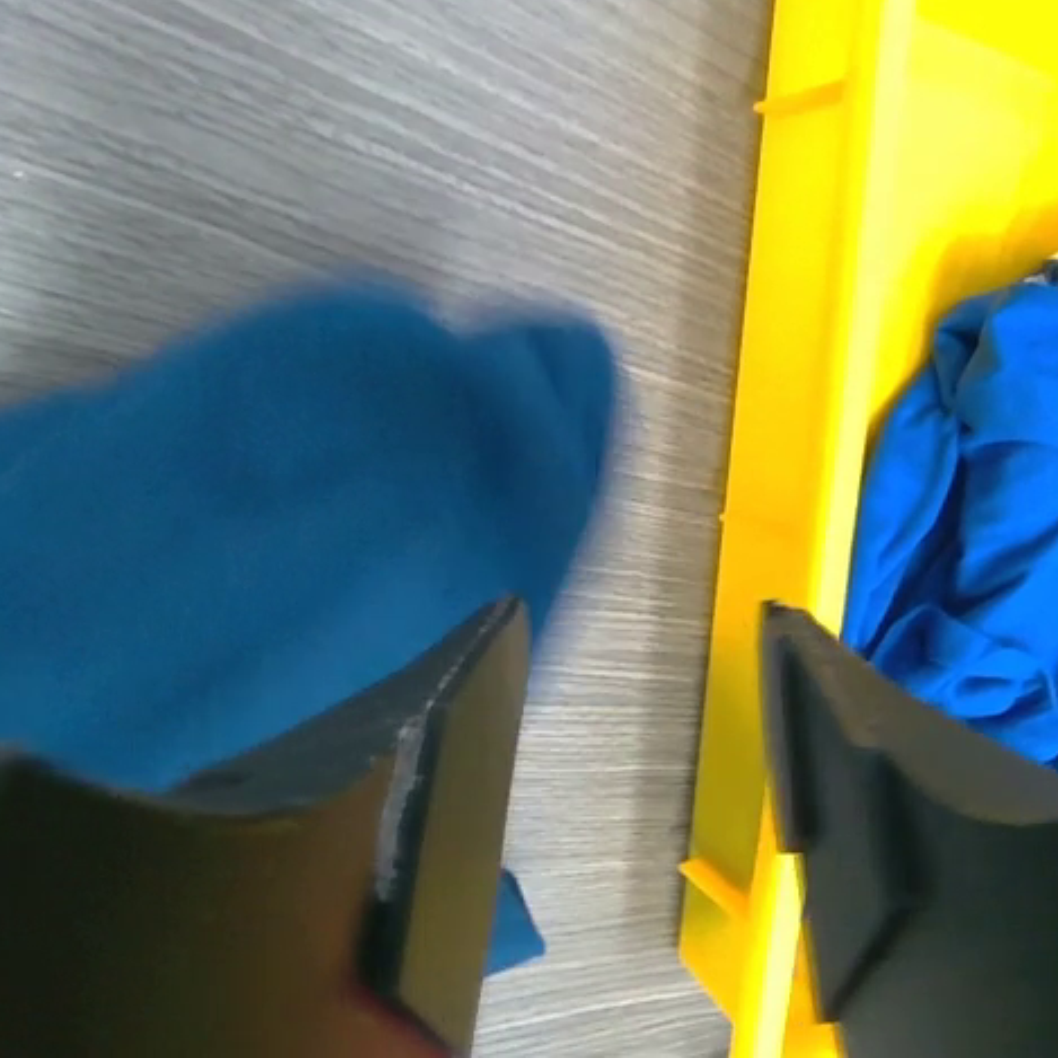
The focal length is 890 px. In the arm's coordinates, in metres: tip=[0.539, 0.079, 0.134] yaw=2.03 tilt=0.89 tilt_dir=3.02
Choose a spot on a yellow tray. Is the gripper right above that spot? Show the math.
Yellow tray: at (962, 122)
Going straight down, the gripper lands at: (437, 531)
Gap right in the image ≈ 0.201 m
Gap up in the image ≈ 0.131 m
Image right, in the arm's axes = (cos(yaw), sin(yaw)) = (cos(2.03), sin(2.03)) = (-0.443, 0.896)
Image up, in the arm's axes = (-sin(yaw), cos(yaw)) = (-0.896, -0.443)
Move = gap right * image right + gap up * image up = 0.201 * (-0.443, 0.896) + 0.131 * (-0.896, -0.443) = (-0.206, 0.122) m
New position = tip + move = (0.539, 0.079) + (-0.206, 0.122) = (0.333, 0.201) m
Length of the move = sqrt((-0.206)^2 + 0.122^2) = 0.239 m
Lined up (within 0.02 m)? 0.239 >= 0.02, so no
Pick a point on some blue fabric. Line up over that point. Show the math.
Blue fabric: at (1027, 481)
Going straight down, the gripper lands at: (437, 531)
Gap right in the image ≈ 0.201 m
Gap up in the image ≈ 0.004 m
Image right, in the arm's axes = (cos(yaw), sin(yaw)) = (cos(2.03), sin(2.03)) = (-0.443, 0.896)
Image up, in the arm's axes = (-sin(yaw), cos(yaw)) = (-0.896, -0.443)
Move = gap right * image right + gap up * image up = 0.201 * (-0.443, 0.896) + 0.004 * (-0.896, -0.443) = (-0.093, 0.178) m
New position = tip + move = (0.539, 0.079) + (-0.093, 0.178) = (0.446, 0.257) m
Length of the move = sqrt((-0.093)^2 + 0.178^2) = 0.201 m
Lined up to begin with (within 0.02 m)? 0.201 >= 0.02, so no
